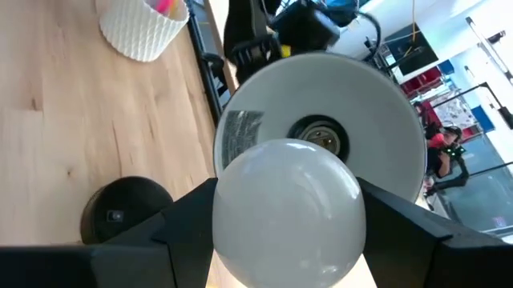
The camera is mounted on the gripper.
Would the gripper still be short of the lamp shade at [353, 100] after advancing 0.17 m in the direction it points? no
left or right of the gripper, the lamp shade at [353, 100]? Confirmed: right.
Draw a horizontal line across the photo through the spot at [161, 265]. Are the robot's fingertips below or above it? The robot's fingertips appear above the spot at [161, 265] in the photo.
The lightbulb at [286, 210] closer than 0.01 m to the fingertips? no
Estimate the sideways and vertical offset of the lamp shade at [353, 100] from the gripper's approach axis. The gripper should go 0.053 m right and 0.022 m up.
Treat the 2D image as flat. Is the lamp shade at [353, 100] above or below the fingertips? In the 2D image, the lamp shade at [353, 100] is above the fingertips.
